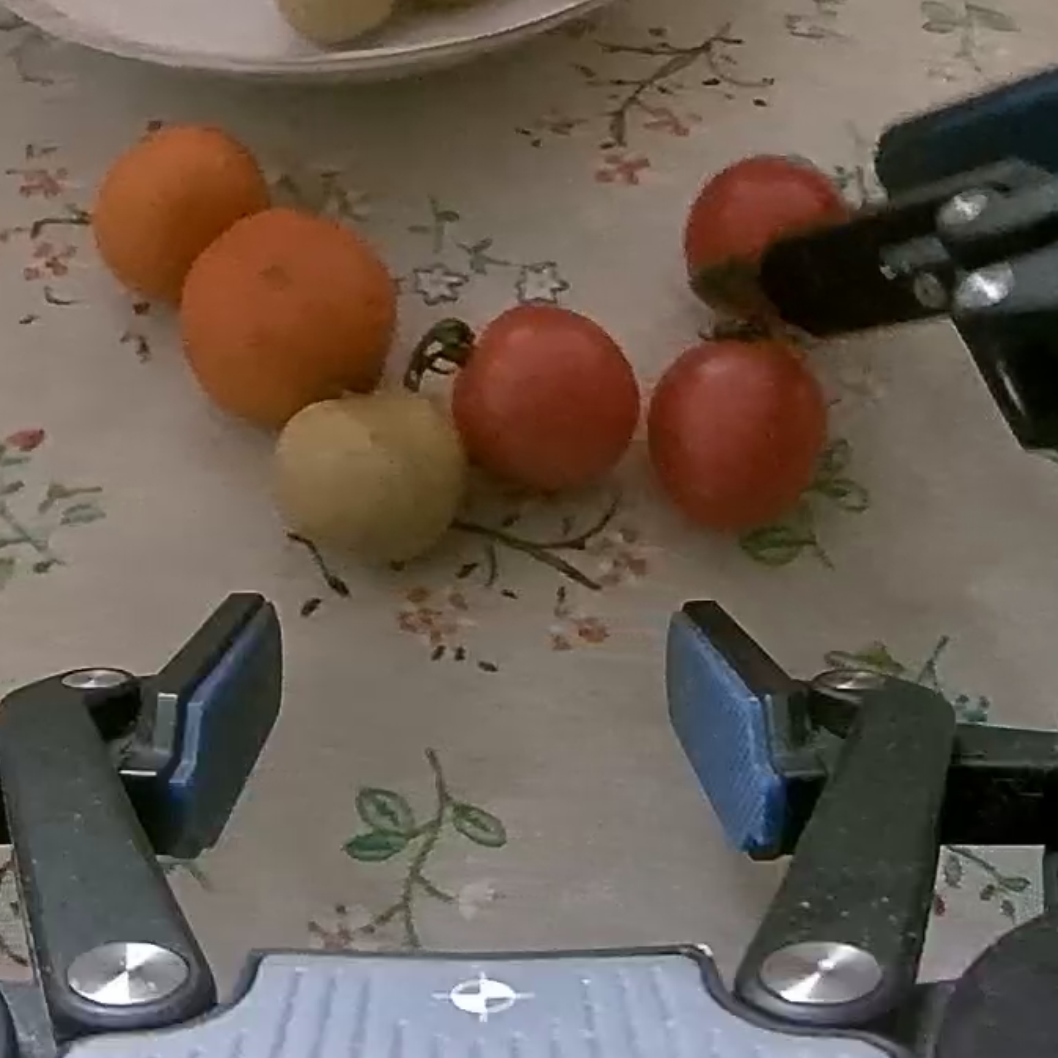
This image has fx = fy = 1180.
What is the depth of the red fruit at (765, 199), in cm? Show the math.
Actual span ≈ 2.6 cm
Edges: (684, 238), (822, 173)
Apparent span = sqrt((822 - 684)^2 + (238 - 173)^2) = 153 px
Distance = focal length * actual span / apparent span = 1180 * 2.6 / 153 = 20.1 cm
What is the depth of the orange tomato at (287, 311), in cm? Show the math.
Actual span ≈ 3.6 cm
Edges: (186, 355), (387, 269)
Apparent span = sqrt((387 - 186)^2 + (355 - 269)^2) = 219 px
Distance = focal length * actual span / apparent span = 1180 * 3.6 / 219 = 19.4 cm
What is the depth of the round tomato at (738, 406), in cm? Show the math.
Actual span ≈ 3.0 cm
Edges: (738, 340), (738, 530)
Apparent span = 530 - 340 = 190 px
Distance = focal length * actual span / apparent span = 1180 * 3.0 / 190 = 18.6 cm
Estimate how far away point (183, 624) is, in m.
0.180
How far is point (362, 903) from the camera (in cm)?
15.7
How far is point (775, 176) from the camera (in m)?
0.191
